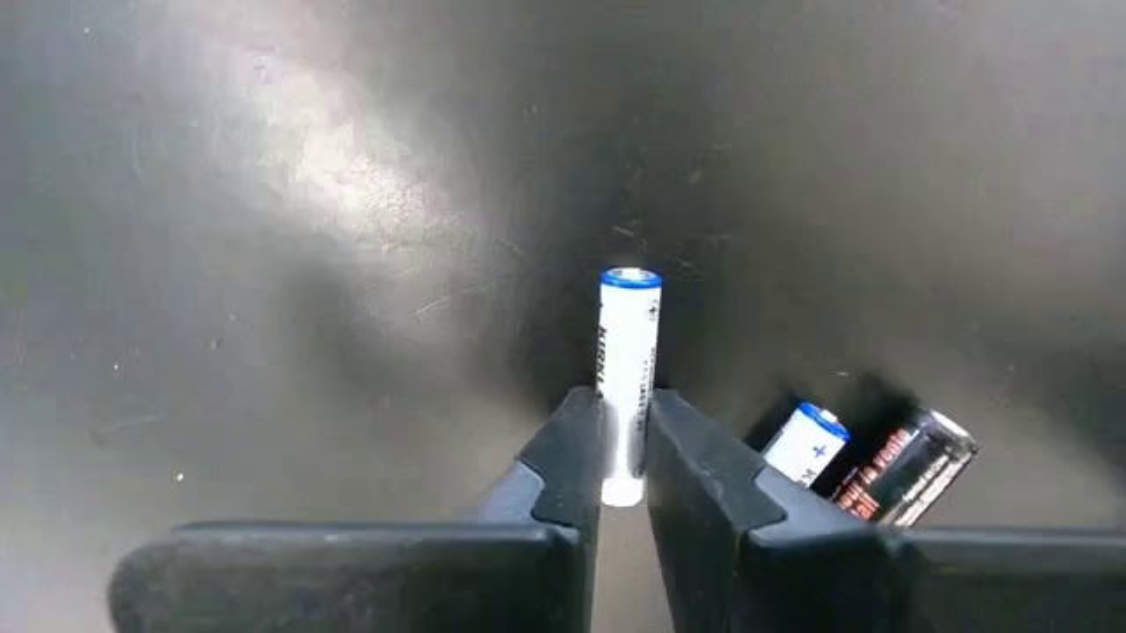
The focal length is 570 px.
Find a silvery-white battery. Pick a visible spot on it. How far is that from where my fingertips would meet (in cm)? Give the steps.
Where the fingertips would meet: pixel (620, 421), depth ≈ 11.0 cm
Silvery-white battery: pixel (627, 361), depth ≈ 9.7 cm
Forward = object depth - fingertip depth = 9.7 - 11.0 = -1.3 cm
Right of the fingertips ≈ 0.0 cm
Down from the fingertips ≈ -1.2 cm
Straight-line distance = sqrt(forward^2 + right^2 + down^2) = sqrt((-1.3)^2 + 0.0^2 + (-1.2)^2) = 1.8 cm
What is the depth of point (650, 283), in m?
0.094
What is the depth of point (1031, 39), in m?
0.082
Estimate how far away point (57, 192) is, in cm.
9.1
